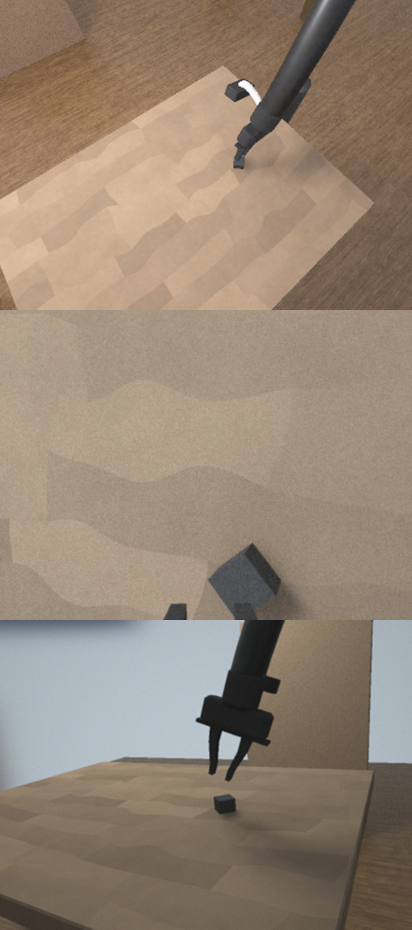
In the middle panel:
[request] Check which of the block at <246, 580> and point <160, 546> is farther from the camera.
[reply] point <160, 546>
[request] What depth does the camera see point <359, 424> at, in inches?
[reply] 6 inches
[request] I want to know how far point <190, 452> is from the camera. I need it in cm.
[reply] 19 centimeters
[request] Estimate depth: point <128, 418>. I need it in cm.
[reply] 21 centimeters
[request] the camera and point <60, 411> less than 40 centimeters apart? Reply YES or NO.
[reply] YES
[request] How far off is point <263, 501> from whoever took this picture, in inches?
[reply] 7 inches
